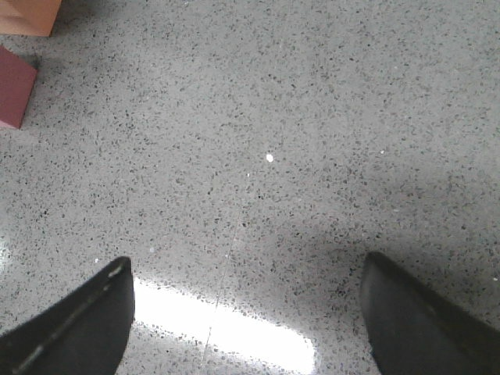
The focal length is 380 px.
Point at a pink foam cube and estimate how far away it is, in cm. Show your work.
Position in the image: (18, 74)
Edges: (18, 57), (18, 128)
Size in pixels = 128 - 57 = 71 px
True size ≈ 6.3 cm
Distance from the camera = focal length * true size / size in pixels = 380 * 6.3 / 71 = 33.7 cm
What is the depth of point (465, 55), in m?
0.291
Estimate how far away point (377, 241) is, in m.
0.272
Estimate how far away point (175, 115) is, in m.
0.328
